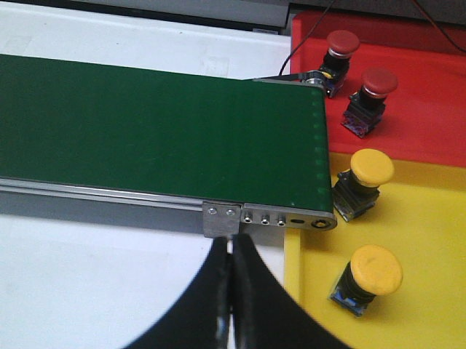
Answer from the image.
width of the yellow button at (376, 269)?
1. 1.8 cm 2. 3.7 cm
2
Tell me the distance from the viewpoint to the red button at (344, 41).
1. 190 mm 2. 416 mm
2
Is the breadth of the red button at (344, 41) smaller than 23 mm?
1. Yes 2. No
2
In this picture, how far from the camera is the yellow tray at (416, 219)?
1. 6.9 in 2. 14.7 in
2
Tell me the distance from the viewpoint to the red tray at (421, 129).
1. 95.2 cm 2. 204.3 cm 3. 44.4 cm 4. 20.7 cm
3
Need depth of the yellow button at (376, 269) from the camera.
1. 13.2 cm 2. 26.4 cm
2
